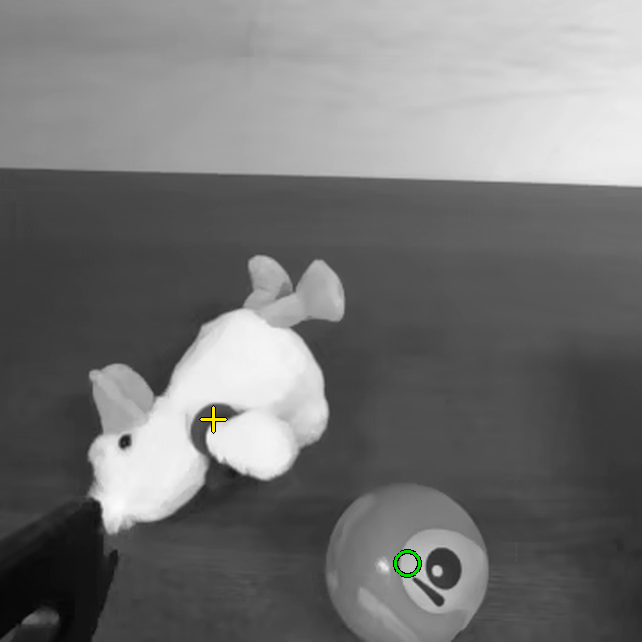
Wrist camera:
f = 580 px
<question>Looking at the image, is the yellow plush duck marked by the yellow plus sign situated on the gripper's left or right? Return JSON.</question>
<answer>{"estimate": "left"}</answer>
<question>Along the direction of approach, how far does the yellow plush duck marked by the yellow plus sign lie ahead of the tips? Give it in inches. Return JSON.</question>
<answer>{"estimate_in": 5.2}</answer>
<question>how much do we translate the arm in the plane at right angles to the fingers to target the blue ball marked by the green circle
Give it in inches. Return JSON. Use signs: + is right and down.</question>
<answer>{"right_in": 0.2, "down_in": 3.2}</answer>
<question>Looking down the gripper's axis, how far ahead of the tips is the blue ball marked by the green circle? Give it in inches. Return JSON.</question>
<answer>{"estimate_in": 2.5}</answer>
